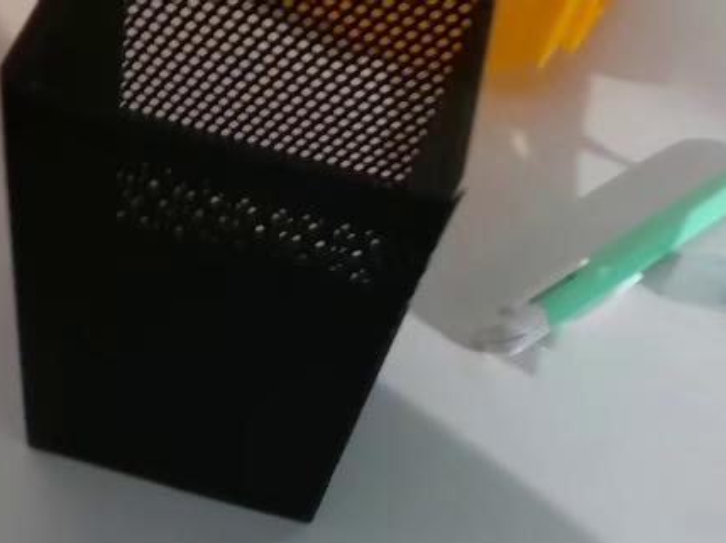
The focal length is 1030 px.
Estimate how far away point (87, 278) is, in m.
0.188
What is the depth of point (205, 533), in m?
0.240
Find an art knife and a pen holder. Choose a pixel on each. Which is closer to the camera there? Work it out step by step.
Art knife: pixel (647, 252), depth: about 28.4 cm
Pen holder: pixel (242, 252), depth: about 17.3 cm
Comparison: 17.3 < 28.4
Answer: pen holder
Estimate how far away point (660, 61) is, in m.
0.346
